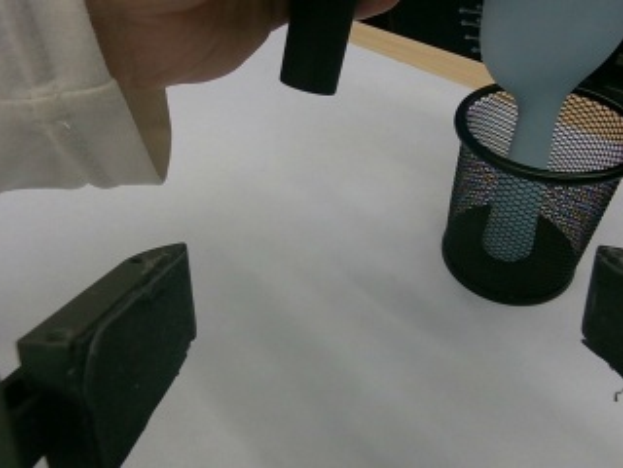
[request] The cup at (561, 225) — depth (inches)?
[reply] 7.6
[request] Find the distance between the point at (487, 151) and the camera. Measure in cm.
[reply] 18.8
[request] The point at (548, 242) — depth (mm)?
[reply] 204
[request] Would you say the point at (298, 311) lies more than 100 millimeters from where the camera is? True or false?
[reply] true
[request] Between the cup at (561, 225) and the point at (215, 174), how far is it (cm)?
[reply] 26.1
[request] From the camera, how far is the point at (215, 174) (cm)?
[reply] 35.6
